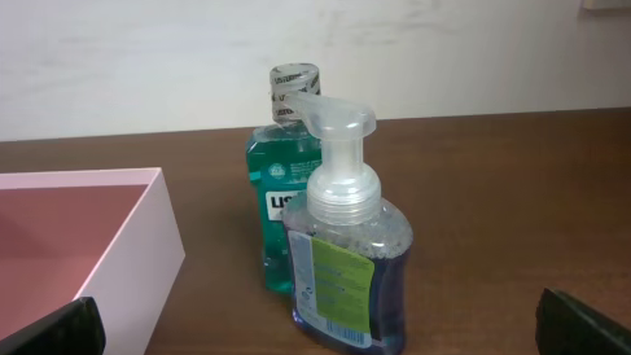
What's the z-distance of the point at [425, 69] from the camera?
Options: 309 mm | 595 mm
595 mm
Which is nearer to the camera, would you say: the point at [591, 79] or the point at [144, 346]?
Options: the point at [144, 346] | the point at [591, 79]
the point at [144, 346]
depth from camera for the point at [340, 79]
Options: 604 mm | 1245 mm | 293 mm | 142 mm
604 mm
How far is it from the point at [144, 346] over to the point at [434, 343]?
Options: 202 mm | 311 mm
202 mm
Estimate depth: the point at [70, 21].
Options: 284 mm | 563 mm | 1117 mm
563 mm
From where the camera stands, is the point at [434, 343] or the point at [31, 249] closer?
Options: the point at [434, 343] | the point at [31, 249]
the point at [434, 343]
